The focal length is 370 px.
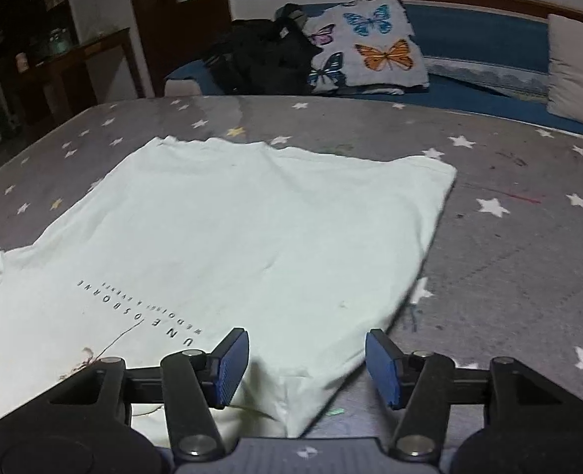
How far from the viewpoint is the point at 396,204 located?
0.279 metres

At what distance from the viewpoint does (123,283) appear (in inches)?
10.44

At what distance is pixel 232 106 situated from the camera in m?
0.541

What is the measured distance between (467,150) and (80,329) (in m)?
0.393

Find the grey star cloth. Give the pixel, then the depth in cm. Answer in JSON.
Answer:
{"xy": [531, 251], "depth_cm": 23.3}

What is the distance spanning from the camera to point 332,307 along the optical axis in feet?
0.710

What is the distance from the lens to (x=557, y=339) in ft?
0.574

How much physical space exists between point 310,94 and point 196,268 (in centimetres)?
128.8

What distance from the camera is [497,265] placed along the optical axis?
0.229 metres

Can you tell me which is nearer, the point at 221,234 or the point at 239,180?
the point at 221,234

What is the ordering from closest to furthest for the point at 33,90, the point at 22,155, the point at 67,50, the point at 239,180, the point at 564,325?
the point at 564,325 → the point at 239,180 → the point at 22,155 → the point at 67,50 → the point at 33,90

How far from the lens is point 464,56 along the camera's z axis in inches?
55.70

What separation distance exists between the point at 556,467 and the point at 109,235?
355mm

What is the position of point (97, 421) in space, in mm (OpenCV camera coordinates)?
(-37, 34, 57)

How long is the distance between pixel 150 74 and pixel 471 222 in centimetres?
281.3

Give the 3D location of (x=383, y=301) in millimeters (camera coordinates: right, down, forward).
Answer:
(54, 38, 212)

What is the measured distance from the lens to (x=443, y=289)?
0.222m

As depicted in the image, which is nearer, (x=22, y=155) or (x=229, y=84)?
(x=22, y=155)
